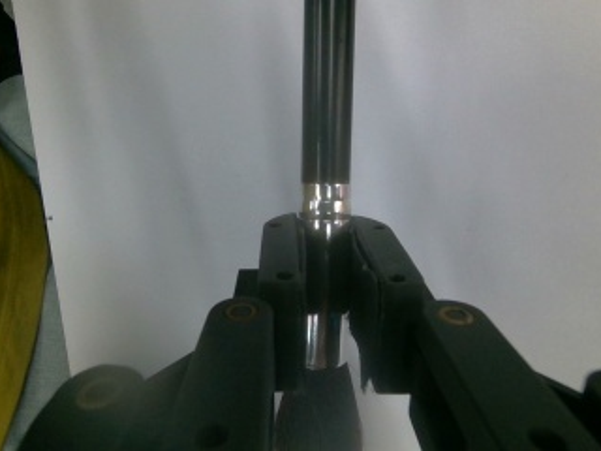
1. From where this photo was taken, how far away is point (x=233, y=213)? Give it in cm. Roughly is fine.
17 cm.
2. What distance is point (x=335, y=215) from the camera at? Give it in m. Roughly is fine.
0.09 m.
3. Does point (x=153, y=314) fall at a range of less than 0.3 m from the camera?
Yes.
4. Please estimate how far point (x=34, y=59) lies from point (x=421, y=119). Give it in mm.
183 mm.
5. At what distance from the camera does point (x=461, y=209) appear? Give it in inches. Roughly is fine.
7 in.
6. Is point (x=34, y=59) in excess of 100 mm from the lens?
Yes.
